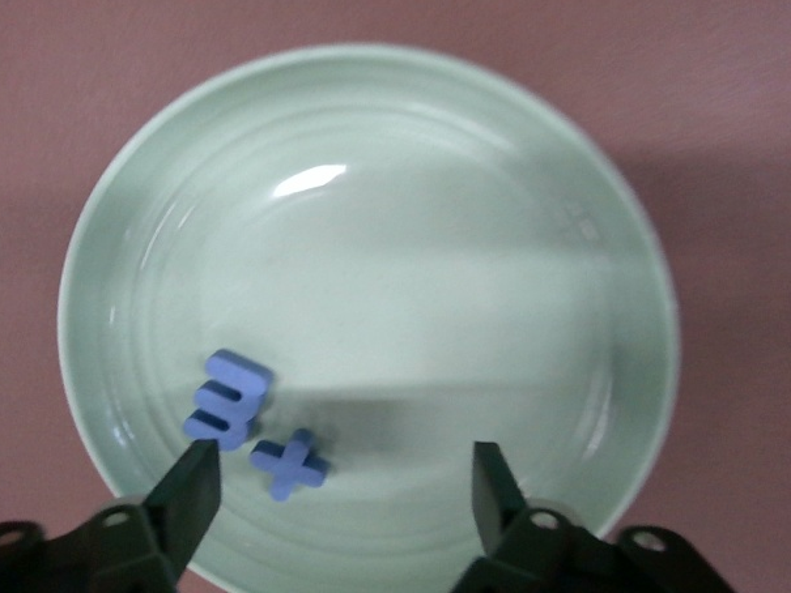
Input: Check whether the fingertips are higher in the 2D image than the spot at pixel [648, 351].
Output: no
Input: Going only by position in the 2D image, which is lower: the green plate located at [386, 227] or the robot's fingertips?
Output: the robot's fingertips
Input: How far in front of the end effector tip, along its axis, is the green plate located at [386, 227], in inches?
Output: 0.7 in
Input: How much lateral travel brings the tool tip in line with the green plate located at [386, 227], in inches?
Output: right 0.5 in
